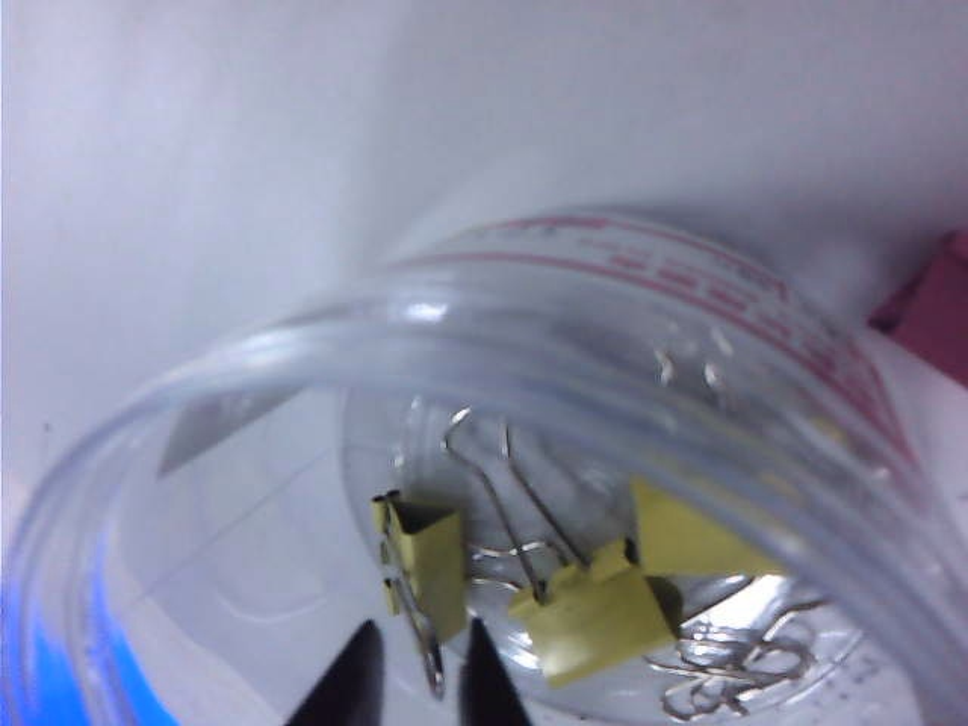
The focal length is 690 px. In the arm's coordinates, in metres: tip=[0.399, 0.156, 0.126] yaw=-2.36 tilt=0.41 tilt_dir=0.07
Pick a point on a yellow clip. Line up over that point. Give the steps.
Yellow clip: pixel (599, 619)
Going straight down, the gripper lands at: (504, 514)
Offset right in the picture ≈ 0.019 m
Offset up in the picture ≈ -0.012 m
Picture right, in the arm's axes = (cos(yaw), sin(yaw)) = (cos(-2.36), sin(-2.36)) = (-0.710, -0.704)
Picture up, in the arm's axes = (-sin(yaw), cos(yaw)) = (0.704, -0.710)
Move = offset right * picture right + offset up * picture up = 0.019 * (-0.710, -0.704) + (-0.012) * (0.704, -0.710) = (-0.022, -0.005) m
Target = tip + move = (0.399, 0.156) + (-0.022, -0.005) = (0.377, 0.151) m
Distance to move = sqrt((-0.022)^2 + (-0.005)^2) = 0.023 m
Lined up already (within 0.02 m)? 0.023 >= 0.02, so no
